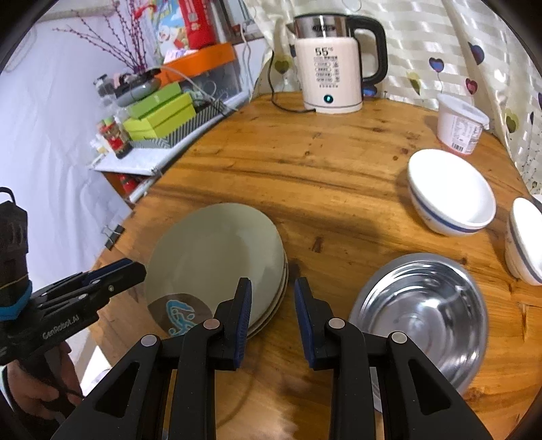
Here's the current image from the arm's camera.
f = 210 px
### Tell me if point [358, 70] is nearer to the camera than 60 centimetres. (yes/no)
Yes.

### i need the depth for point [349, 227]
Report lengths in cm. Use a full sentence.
Along the camera's viewing axis, point [349, 227] is 21.4 centimetres out.

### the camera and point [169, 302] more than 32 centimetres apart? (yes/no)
No.

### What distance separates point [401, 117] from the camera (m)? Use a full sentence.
Point [401, 117] lies at roughly 0.346 metres from the camera.

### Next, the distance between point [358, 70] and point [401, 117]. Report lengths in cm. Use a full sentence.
From point [358, 70] to point [401, 117] it is 14.1 centimetres.

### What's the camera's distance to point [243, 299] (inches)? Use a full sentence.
The z-distance from the camera to point [243, 299] is 3.8 inches.

